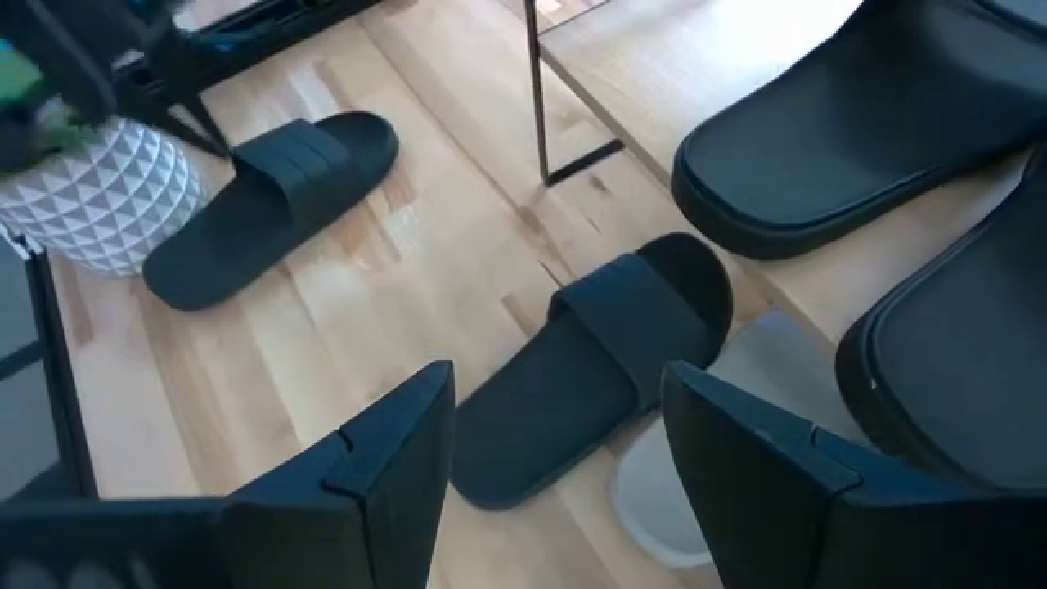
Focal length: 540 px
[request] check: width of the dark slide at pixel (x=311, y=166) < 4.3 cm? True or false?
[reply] False.
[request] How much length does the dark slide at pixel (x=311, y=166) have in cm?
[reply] 23.7
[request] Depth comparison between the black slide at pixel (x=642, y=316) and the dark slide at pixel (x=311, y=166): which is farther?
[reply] dark slide
